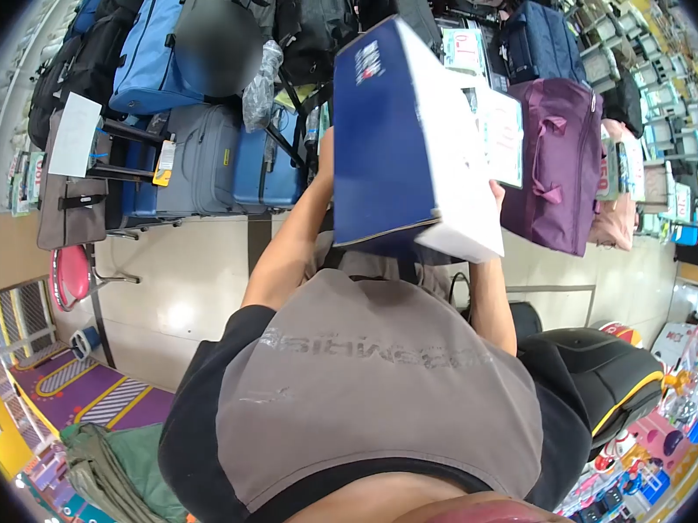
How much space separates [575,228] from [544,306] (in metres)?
1.651

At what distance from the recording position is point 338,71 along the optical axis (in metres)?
0.320

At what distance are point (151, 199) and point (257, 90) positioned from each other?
2.672ft

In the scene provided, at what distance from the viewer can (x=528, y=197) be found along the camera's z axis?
627mm

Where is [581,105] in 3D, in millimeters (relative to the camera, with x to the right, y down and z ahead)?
(668, -451, 449)

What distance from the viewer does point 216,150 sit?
31.81 inches

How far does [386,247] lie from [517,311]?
1.617 metres

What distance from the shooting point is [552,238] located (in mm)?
600

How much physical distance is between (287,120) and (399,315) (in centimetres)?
74.6

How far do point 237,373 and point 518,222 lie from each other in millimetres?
796

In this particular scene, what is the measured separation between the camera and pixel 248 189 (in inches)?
32.40

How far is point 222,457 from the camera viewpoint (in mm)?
131

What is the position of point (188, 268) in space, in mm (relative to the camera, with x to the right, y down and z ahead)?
(-1158, 49, 1692)

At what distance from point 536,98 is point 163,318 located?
2.643 m

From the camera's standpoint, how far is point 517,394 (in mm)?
201

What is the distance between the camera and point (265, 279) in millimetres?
364

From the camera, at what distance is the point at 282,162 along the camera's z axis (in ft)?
2.621

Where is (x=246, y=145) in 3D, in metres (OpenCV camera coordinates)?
(-0.346, -0.390, 0.802)
